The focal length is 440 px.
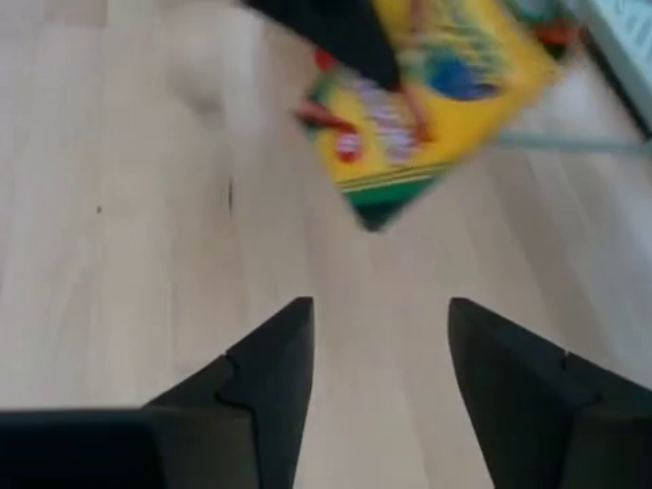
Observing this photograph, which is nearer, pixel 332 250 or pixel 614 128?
pixel 332 250

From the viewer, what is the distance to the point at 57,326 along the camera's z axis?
0.263m

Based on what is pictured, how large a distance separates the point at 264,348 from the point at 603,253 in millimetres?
415

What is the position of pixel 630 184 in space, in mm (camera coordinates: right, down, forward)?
(327, -65, 454)

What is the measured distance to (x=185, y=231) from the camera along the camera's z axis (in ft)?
1.020

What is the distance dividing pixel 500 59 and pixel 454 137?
31mm

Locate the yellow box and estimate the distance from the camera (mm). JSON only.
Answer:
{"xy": [436, 94], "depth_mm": 164}

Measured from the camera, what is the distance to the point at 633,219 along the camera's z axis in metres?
0.426

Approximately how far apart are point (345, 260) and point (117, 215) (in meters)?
0.161

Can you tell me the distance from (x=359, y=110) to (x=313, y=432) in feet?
0.619

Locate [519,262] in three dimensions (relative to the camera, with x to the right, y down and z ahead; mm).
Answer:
(164, 16, 365)

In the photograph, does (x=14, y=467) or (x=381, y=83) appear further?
(x=381, y=83)

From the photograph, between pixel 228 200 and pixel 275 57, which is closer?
pixel 228 200

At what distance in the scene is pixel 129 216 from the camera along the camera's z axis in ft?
1.009

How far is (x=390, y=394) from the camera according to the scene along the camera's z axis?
28.6 cm

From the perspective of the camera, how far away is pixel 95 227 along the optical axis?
0.978 ft

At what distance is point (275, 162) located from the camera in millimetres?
359

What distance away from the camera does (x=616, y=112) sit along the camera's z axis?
1.689 ft
